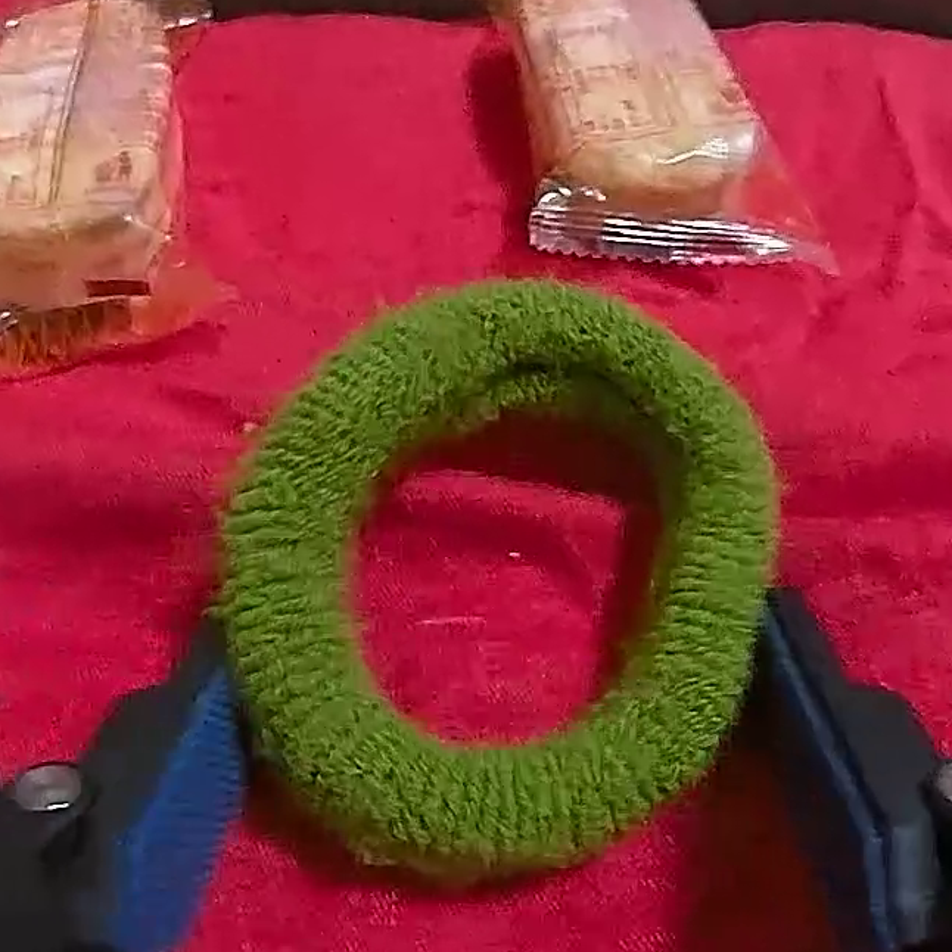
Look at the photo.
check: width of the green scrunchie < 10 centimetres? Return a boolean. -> True
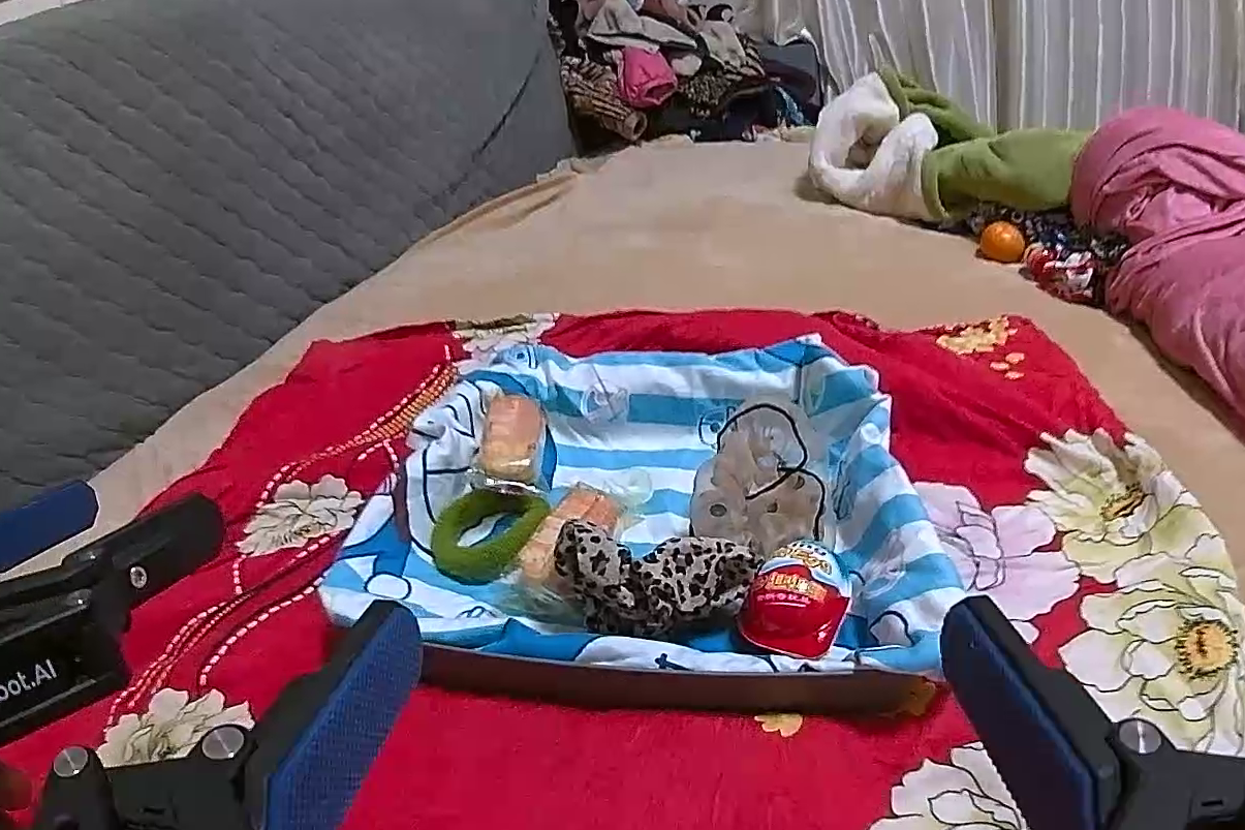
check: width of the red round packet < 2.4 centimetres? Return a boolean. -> False
